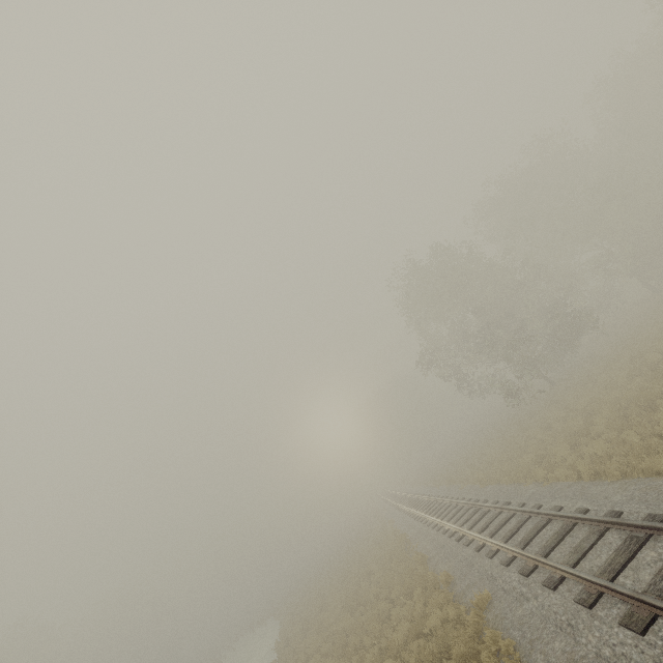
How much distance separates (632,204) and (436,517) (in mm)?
31143

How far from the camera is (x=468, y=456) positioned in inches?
1253

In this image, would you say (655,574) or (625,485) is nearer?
(655,574)

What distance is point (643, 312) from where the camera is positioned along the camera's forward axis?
92.5 feet

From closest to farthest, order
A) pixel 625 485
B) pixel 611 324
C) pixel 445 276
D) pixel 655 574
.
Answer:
pixel 655 574
pixel 625 485
pixel 445 276
pixel 611 324

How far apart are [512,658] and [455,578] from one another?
5106 millimetres

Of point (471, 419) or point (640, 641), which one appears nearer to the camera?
point (640, 641)

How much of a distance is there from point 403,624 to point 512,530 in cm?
515

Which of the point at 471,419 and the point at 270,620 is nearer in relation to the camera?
the point at 270,620

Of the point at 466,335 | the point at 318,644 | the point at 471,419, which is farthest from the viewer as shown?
the point at 471,419

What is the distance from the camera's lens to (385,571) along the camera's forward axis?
767 inches

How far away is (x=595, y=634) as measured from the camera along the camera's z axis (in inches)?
224

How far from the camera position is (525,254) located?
105 ft

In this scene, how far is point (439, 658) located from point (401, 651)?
1.82 m

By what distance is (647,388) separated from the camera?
13.6 meters

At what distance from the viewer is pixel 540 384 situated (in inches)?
1373
